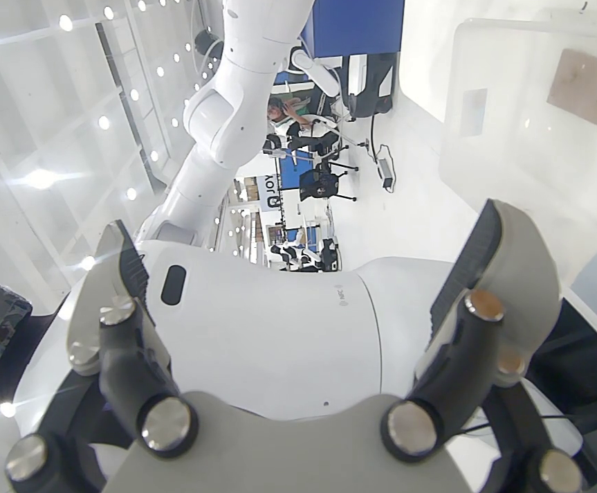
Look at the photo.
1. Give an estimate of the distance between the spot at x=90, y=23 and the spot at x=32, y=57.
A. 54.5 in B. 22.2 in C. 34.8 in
A
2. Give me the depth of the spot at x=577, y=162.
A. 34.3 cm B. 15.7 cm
A
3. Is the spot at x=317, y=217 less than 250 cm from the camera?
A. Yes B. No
B
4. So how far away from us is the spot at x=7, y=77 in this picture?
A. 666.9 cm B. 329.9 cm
B
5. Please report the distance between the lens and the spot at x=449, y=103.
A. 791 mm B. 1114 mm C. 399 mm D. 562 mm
C
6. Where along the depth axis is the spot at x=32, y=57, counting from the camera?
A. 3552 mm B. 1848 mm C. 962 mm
A
